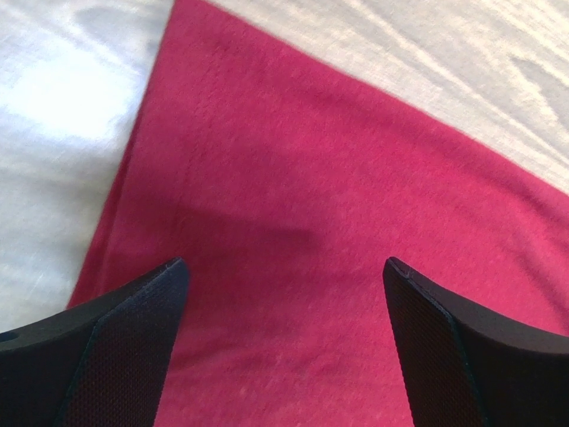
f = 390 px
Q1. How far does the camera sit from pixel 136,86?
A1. Pixel 136,86 sits 14.3 cm from the camera.

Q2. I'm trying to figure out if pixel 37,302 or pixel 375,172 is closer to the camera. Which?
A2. Depth-wise, of pixel 37,302 and pixel 375,172, the nearer is pixel 37,302.

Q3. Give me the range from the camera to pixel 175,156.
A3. Pixel 175,156 sits 14.9 cm from the camera.

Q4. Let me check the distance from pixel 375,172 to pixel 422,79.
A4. Measured in 3D, the distance from pixel 375,172 to pixel 422,79 is 5.2 cm.

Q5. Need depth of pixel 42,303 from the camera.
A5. The camera is separated from pixel 42,303 by 14.2 cm.

